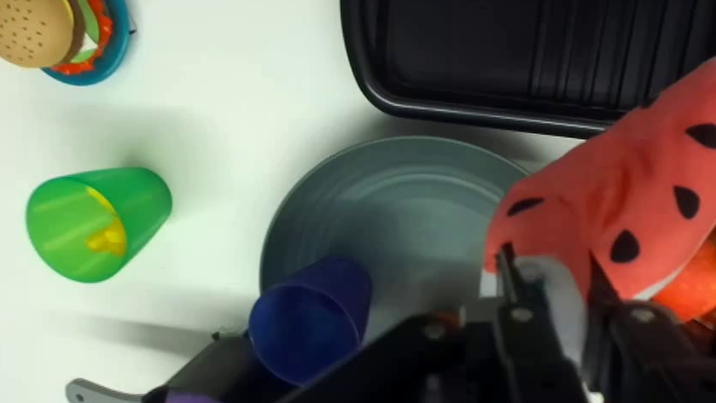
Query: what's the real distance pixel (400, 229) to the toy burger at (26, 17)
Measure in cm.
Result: 28.8cm
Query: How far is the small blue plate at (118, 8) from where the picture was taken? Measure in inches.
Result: Roughly 18.9in from the viewpoint.
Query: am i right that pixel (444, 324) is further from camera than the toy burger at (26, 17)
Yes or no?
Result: No.
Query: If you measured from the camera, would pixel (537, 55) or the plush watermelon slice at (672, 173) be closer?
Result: The closer one is the plush watermelon slice at (672, 173).
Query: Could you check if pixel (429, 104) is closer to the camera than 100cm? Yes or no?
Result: Yes.
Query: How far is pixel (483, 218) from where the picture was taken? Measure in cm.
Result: 45.1cm from the camera.
